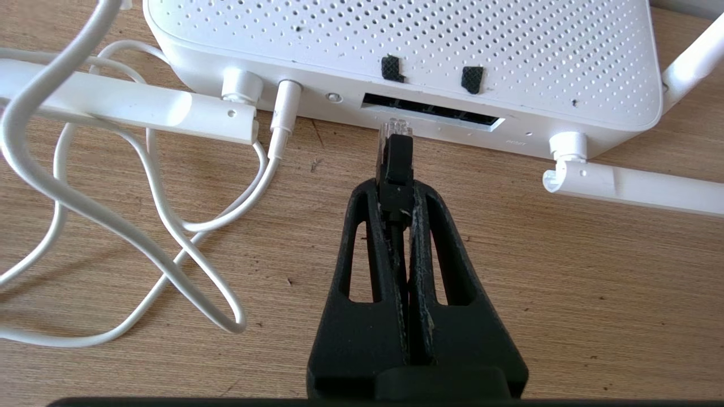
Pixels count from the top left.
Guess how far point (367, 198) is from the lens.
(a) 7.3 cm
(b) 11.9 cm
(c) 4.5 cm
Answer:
(b) 11.9 cm
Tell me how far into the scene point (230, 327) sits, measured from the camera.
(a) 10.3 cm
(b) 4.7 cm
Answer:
(a) 10.3 cm
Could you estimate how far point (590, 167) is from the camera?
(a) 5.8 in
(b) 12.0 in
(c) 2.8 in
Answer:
(a) 5.8 in
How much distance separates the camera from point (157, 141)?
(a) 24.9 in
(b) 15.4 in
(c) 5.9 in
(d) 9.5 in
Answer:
(c) 5.9 in
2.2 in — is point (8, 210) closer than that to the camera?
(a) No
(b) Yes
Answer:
(a) No
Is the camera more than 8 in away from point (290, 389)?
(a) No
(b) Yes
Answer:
(a) No
